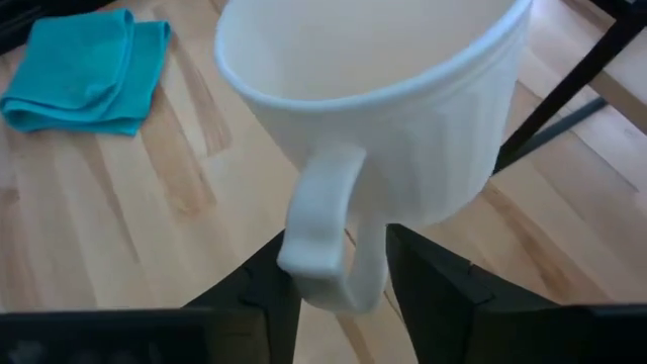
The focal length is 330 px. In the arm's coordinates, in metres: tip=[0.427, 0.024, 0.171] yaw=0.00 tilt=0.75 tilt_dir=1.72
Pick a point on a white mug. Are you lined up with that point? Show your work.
White mug: at (304, 54)
Spot straight below the gripper: (354, 237)
Error right in the image: about -0.017 m
Error up in the image: about 0.074 m
Image right, in the arm's axes = (cos(yaw), sin(yaw)) = (cos(0.00), sin(0.00)) = (1.000, 0.000)
Image up, in the arm's axes = (-sin(yaw), cos(yaw)) = (0.000, 1.000)
Move = error right * image right + error up * image up = -0.017 * (1.000, 0.000) + 0.074 * (0.000, 1.000) = (-0.017, 0.074) m
Goal = tip + move = (0.427, 0.024) + (-0.017, 0.074) = (0.410, 0.098) m
Length of the move = sqrt((-0.017)^2 + 0.074^2) = 0.076 m
Lined up (within 0.02 m)? 0.076 >= 0.02, so no
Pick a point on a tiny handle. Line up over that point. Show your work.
Tiny handle: at (338, 292)
Spot straight below the gripper: (354, 237)
Error right in the image: about -0.004 m
Error up in the image: about -0.018 m
Image right, in the arm's axes = (cos(yaw), sin(yaw)) = (cos(0.00), sin(0.00)) = (1.000, 0.000)
Image up, in the arm's axes = (-sin(yaw), cos(yaw)) = (0.000, 1.000)
Move = error right * image right + error up * image up = -0.004 * (1.000, 0.000) + (-0.018) * (0.000, 1.000) = (-0.004, -0.018) m
Goal = tip + move = (0.427, 0.024) + (-0.004, -0.018) = (0.423, 0.006) m
Length of the move = sqrt((-0.004)^2 + (-0.018)^2) = 0.018 m
Lined up before moving (within 0.02 m)? 0.018 < 0.02, so yes
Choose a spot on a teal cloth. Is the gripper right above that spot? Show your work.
Teal cloth: at (82, 86)
Spot straight below the gripper: (354, 237)
Error right in the image: about -0.302 m
Error up in the image: about 0.210 m
Image right, in the arm's axes = (cos(yaw), sin(yaw)) = (cos(0.00), sin(0.00)) = (1.000, 0.000)
Image up, in the arm's axes = (-sin(yaw), cos(yaw)) = (0.000, 1.000)
Move = error right * image right + error up * image up = -0.302 * (1.000, 0.000) + 0.210 * (0.000, 1.000) = (-0.302, 0.210) m
Goal = tip + move = (0.427, 0.024) + (-0.302, 0.210) = (0.125, 0.234) m
Length of the move = sqrt((-0.302)^2 + 0.210^2) = 0.368 m
Lined up (within 0.02 m)? 0.368 >= 0.02, so no
